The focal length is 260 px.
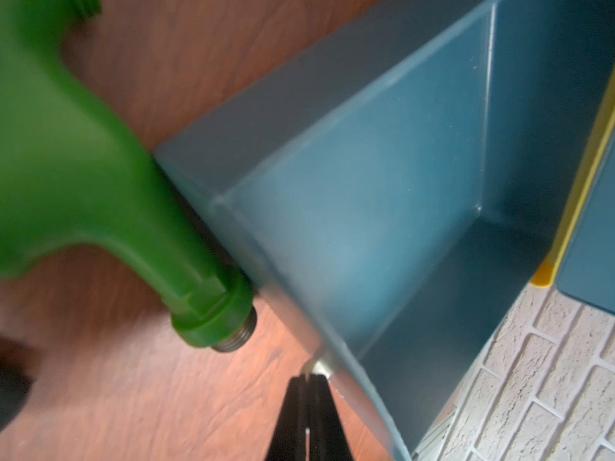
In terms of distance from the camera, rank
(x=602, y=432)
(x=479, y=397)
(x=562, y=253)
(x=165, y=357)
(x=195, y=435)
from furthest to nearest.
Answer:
(x=479, y=397), (x=602, y=432), (x=562, y=253), (x=195, y=435), (x=165, y=357)

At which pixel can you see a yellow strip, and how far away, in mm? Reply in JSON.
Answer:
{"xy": [600, 139], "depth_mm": 107}

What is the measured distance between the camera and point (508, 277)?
0.171 m

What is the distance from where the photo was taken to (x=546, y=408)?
18.58 inches

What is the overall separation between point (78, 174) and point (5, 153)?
0.011 meters

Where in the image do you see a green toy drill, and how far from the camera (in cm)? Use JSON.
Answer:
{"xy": [45, 159], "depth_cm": 5.5}

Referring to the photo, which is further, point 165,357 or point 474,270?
point 474,270

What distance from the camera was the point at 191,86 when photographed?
0.079 m

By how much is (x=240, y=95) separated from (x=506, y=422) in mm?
720

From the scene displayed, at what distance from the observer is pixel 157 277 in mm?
75

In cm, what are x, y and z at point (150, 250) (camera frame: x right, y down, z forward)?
(-4.4, 0.5, 7.2)

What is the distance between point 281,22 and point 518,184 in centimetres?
16.8

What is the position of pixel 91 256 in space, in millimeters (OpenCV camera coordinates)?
(-63, 7, 76)

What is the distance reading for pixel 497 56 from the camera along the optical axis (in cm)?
12.8

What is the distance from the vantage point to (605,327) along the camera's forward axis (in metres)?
0.438

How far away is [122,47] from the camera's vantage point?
67mm

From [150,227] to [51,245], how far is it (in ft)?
0.068

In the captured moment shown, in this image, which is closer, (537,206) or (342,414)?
(537,206)

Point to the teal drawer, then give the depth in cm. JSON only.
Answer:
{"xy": [424, 199], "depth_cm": 14.6}

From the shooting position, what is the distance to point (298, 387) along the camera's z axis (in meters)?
0.082
